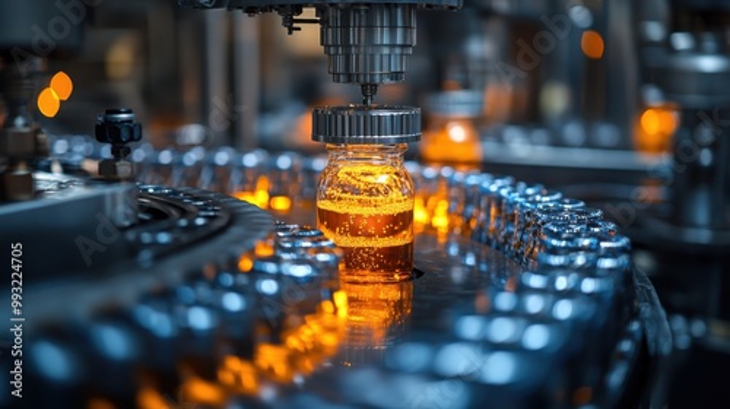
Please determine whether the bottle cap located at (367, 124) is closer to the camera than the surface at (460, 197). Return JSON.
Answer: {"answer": true}
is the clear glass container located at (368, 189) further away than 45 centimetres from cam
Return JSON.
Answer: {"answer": true}
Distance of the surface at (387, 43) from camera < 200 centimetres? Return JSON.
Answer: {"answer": true}
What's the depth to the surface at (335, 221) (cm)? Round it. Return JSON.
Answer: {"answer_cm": 79}
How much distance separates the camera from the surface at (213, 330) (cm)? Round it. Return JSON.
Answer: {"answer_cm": 59}
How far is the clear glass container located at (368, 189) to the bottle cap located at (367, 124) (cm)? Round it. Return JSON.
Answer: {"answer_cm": 5}
